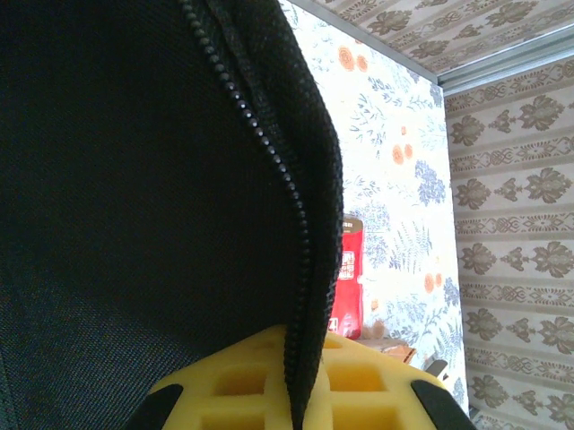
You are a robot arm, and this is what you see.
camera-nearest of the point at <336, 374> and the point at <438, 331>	The point at <336, 374>.
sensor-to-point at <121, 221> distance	125 mm.
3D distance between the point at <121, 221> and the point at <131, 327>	41 mm.
